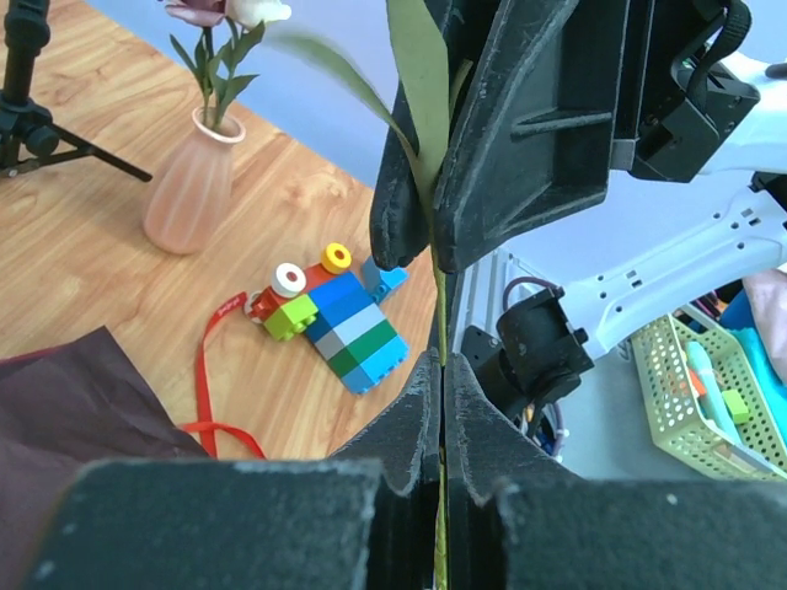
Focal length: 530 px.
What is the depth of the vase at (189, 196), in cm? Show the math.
True span ≈ 12.4 cm
Endpoints: (161, 247), (234, 119)
Span in the image = sqrt((234 - 161)^2 + (247 - 119)^2) = 147 px
Distance from the camera = focal length * true span / span in the image = 530 * 12.4 / 147 = 44.7 cm
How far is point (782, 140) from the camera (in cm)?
31.6
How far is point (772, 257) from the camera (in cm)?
41.7
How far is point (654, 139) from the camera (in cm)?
25.4
